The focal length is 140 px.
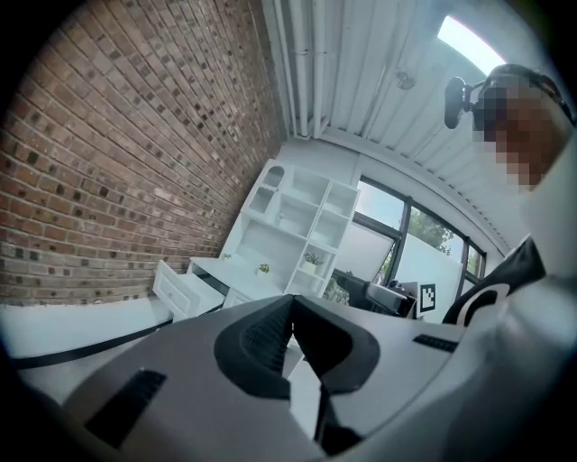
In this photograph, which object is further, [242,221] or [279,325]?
[242,221]

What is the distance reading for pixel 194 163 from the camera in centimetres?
72.3

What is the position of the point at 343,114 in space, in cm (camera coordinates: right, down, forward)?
(69.3, -149.4, 136.8)

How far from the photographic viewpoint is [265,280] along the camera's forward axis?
49.95 inches

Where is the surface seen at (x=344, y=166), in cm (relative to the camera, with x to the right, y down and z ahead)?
(72.4, -84.3, 163.2)

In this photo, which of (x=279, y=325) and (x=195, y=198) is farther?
(x=195, y=198)

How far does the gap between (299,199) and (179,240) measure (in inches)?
41.03

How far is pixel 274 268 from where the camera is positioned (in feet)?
4.553

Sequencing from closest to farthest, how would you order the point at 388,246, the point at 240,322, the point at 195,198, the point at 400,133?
the point at 240,322 → the point at 195,198 → the point at 400,133 → the point at 388,246

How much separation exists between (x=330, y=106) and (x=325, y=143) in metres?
0.499

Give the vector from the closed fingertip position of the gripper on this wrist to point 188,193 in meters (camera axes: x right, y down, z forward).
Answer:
(-0.692, -0.303, 0.674)

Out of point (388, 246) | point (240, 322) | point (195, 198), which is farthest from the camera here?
point (388, 246)

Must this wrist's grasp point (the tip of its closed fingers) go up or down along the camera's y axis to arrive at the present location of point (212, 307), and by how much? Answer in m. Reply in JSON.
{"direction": "down", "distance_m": 0.406}

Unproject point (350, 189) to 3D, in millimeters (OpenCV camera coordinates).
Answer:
(571, -392, 1201)

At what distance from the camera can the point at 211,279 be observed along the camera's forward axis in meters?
0.959

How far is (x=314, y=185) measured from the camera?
1.448 meters

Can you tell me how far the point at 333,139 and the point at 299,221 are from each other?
126.1 cm

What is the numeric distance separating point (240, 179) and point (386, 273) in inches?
84.45

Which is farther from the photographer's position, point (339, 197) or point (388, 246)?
point (388, 246)

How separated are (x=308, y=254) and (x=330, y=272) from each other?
24.8 cm

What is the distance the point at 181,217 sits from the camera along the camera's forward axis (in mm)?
795

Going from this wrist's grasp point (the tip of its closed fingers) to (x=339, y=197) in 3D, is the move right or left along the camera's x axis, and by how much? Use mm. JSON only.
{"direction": "right", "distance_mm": 525}

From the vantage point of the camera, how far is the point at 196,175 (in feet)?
2.576

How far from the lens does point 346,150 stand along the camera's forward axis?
167.9 cm

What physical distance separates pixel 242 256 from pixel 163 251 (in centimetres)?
80.8

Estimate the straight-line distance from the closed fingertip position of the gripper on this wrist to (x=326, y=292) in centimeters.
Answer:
183.2

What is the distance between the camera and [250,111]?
912mm
